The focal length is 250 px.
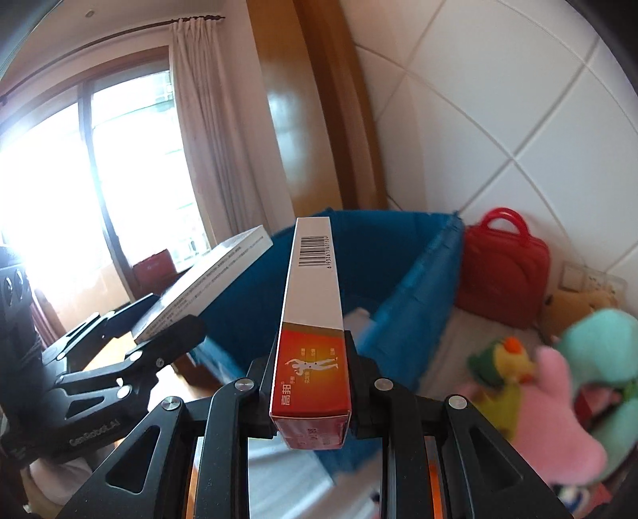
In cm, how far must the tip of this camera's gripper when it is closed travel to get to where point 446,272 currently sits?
32.2

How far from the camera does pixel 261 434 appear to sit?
67 millimetres

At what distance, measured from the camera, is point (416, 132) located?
0.627 meters

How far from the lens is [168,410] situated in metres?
0.061

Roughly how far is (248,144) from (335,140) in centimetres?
89.3

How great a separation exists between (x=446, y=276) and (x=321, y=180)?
0.598 metres

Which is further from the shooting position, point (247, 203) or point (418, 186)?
point (247, 203)

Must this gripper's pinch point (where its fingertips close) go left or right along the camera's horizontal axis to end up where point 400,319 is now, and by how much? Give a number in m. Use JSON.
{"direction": "right", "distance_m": 0.090}

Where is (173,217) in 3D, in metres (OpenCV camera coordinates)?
(-0.933, -0.368, 1.407)

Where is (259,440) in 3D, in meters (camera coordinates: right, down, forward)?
(-0.115, 0.347, 0.417)

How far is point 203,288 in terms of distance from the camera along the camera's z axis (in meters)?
0.147

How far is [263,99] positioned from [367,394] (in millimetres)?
1465

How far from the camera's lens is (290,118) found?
0.786 m

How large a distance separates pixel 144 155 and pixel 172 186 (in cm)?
30.5

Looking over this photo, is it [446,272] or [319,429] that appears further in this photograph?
[446,272]

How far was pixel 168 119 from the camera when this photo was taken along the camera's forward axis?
1164 mm

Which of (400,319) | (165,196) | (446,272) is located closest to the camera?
(400,319)

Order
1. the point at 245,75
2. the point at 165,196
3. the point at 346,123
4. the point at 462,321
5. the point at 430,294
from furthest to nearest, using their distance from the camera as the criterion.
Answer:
the point at 165,196, the point at 245,75, the point at 346,123, the point at 462,321, the point at 430,294

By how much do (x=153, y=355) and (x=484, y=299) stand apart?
688 millimetres

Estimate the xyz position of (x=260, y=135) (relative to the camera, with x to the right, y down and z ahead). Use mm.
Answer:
(-315, -805, 1257)

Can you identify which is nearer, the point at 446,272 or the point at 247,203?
the point at 446,272

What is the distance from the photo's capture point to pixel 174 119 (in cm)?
118.9

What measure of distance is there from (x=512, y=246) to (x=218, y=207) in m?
1.350

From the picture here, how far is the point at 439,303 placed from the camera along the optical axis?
0.353 m

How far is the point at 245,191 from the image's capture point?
1.480 metres

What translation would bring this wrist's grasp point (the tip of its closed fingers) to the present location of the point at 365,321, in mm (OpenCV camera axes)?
(119, 77, 443)

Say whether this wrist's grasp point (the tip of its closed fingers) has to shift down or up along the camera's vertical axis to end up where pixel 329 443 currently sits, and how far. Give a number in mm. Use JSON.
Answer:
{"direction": "down", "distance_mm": 26}
